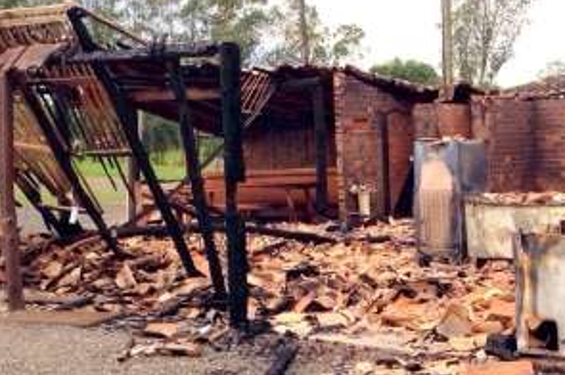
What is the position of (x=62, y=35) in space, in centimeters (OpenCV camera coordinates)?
(-213, -148, 979)

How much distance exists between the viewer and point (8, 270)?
10.3 m

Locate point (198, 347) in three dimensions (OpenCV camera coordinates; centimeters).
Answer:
(-69, 131, 825)

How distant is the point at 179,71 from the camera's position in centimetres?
924

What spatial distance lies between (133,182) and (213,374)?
8.30m

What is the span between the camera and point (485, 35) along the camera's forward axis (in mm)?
40740

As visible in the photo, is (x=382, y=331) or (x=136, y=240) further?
(x=136, y=240)

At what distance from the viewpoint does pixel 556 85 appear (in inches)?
1032

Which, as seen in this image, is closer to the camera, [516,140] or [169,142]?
[516,140]

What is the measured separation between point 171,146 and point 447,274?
123 ft

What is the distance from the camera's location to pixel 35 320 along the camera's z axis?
9.80m

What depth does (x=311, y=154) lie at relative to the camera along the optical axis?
58.4 feet

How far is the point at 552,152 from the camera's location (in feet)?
58.3

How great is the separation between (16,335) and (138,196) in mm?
7399

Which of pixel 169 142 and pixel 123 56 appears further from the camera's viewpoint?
pixel 169 142

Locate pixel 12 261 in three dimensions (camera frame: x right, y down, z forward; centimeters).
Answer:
(-273, 75, 1023)

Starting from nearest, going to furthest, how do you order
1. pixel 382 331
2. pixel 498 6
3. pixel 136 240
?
pixel 382 331 < pixel 136 240 < pixel 498 6

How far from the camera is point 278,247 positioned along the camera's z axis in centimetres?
1300

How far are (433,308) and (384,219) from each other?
8.21 meters

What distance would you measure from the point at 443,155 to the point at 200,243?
3593mm

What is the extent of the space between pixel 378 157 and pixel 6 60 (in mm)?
8463

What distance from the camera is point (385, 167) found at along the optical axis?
17.5 metres

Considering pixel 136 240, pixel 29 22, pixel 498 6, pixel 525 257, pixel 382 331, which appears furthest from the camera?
pixel 498 6
